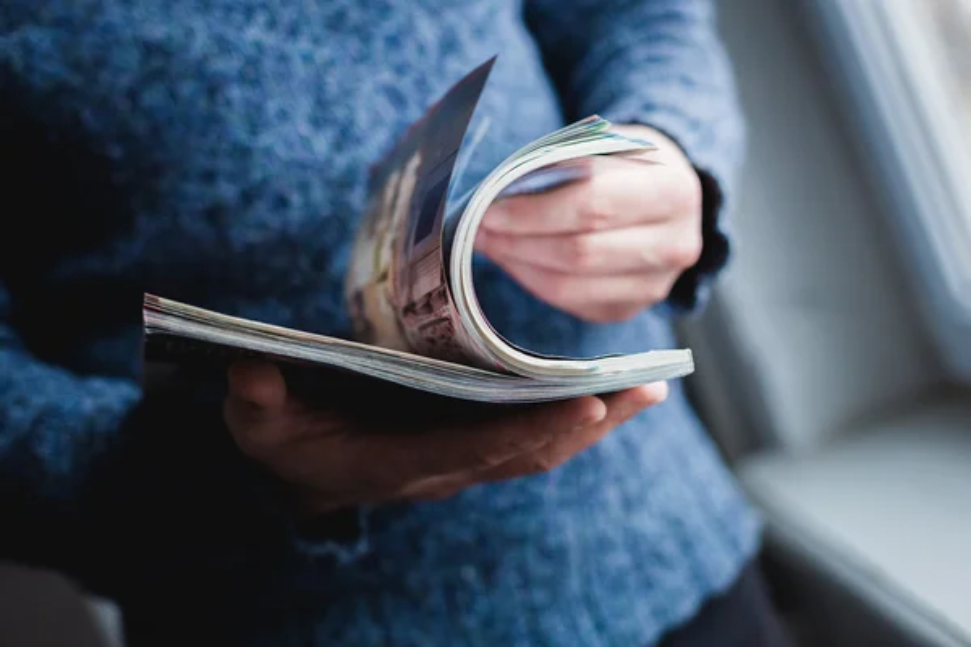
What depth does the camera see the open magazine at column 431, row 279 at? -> 483 millimeters
